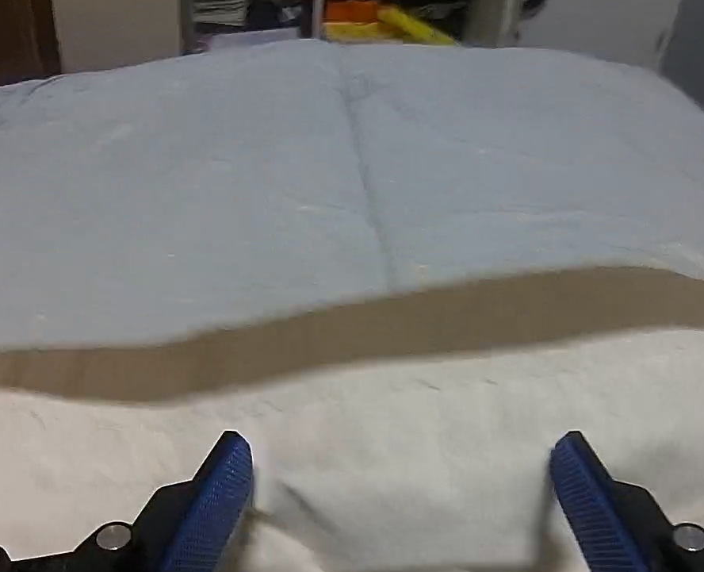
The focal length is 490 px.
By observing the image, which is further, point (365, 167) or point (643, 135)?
point (643, 135)

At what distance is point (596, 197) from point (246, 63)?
514 millimetres

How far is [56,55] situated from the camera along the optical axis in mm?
761

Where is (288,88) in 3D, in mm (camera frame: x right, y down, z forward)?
(-85, -254, 592)

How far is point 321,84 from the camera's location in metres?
0.602

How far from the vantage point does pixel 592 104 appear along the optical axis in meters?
0.597

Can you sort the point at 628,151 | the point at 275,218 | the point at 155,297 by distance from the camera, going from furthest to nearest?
the point at 628,151
the point at 275,218
the point at 155,297

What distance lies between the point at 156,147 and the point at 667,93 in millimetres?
817

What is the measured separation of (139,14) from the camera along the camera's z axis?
1.101 meters

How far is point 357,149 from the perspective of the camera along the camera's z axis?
47.4 centimetres

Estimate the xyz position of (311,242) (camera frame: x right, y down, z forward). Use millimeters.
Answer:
(-30, -33, 366)

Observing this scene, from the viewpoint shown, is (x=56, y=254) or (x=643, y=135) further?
(x=643, y=135)

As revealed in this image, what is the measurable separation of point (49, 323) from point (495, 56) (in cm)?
70.7

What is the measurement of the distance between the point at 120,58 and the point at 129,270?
1158mm

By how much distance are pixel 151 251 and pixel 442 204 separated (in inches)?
9.47

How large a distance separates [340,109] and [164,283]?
318 millimetres

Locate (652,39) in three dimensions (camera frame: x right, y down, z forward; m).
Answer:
(1.338, -1.177, 1.732)

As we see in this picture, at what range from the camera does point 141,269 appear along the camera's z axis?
0.344m

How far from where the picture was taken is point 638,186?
453 millimetres

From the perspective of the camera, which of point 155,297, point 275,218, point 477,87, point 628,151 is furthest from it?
point 477,87

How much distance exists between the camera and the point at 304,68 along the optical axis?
2.114 ft

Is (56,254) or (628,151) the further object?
(628,151)

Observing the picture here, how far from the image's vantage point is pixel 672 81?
68.67 inches
